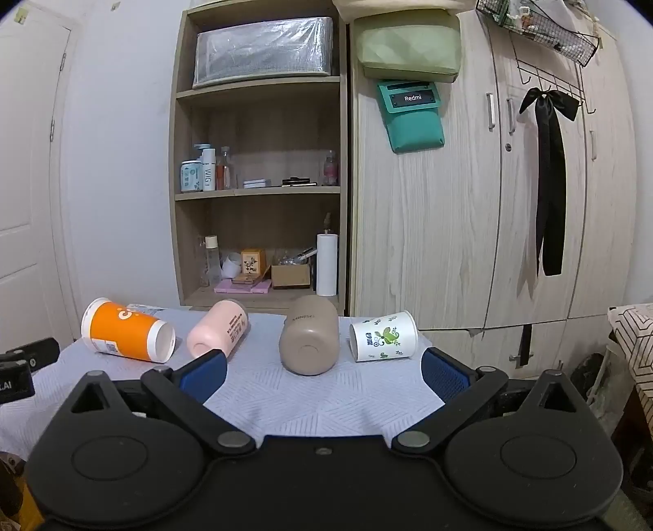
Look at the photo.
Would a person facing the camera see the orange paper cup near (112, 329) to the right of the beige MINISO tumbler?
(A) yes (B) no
A

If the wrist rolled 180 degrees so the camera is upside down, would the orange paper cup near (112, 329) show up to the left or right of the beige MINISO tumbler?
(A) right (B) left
A

